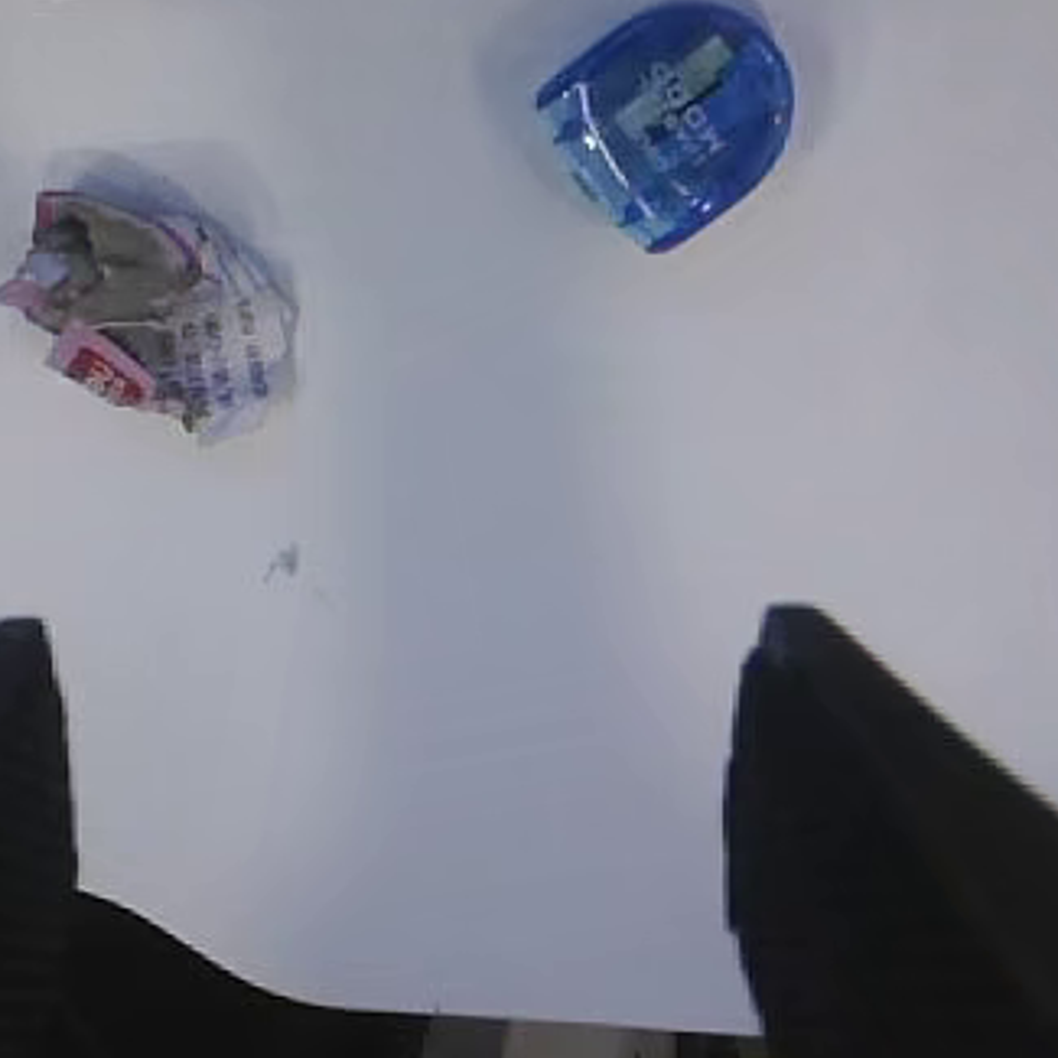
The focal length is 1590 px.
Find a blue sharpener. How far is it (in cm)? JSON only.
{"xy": [668, 122], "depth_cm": 26.8}
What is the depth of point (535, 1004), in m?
0.324
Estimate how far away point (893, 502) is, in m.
0.290
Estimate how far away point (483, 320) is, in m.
0.298
